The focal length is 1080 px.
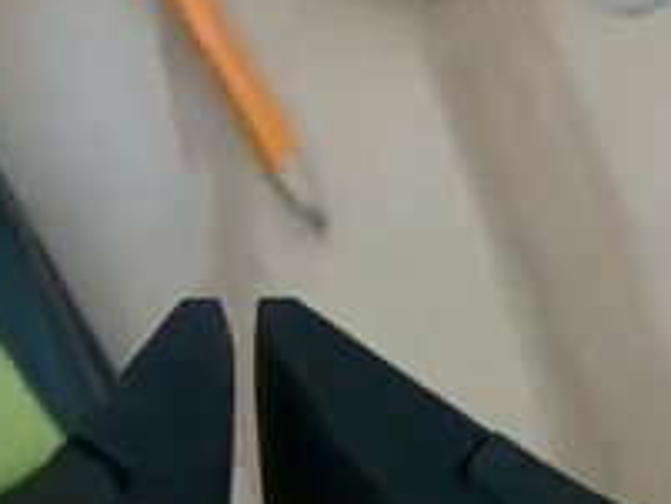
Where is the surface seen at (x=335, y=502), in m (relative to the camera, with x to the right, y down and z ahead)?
(0.000, 0.017, 0.079)

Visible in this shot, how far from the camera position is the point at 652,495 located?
174 millimetres

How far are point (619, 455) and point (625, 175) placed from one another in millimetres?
46

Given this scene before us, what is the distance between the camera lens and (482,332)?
0.18m

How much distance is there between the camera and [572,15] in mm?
202

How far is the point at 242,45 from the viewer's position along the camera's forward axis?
20.5 centimetres

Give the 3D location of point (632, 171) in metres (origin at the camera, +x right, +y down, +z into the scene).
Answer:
(0.048, -0.014, 0.191)

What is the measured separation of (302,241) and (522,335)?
3.9 cm

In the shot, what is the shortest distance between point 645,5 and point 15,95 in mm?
118

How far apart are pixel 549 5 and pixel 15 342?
0.371 feet

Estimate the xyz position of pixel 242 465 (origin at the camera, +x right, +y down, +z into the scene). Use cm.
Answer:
(-1.6, 3.4, 17.8)

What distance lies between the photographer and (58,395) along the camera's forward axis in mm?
178

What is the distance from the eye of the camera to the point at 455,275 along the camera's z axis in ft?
0.61

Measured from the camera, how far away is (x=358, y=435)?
3.04 inches

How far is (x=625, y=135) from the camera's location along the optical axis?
0.19 metres

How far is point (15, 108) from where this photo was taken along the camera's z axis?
204 millimetres

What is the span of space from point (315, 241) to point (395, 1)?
0.05 meters

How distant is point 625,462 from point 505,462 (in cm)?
10.8
